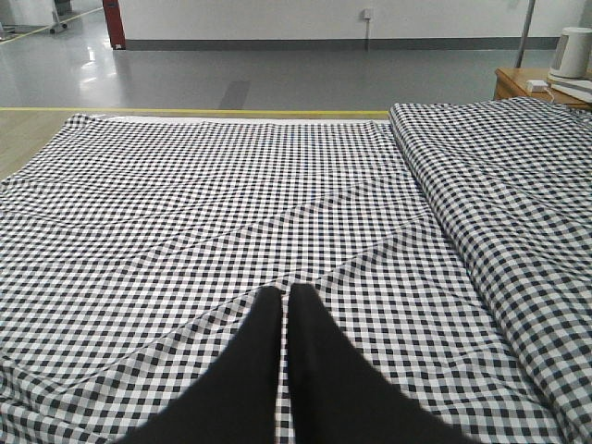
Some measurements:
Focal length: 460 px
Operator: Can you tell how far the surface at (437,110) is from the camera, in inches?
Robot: Depth: 51.9 inches.
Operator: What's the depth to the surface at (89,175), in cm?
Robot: I'd estimate 117.6 centimetres.
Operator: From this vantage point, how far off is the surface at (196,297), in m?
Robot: Maybe 0.768 metres.
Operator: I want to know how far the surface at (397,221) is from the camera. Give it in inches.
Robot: Depth: 37.6 inches.
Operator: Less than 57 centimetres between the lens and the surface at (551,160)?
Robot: no
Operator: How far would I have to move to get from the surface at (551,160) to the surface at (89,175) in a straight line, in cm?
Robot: Just about 109.5 centimetres.
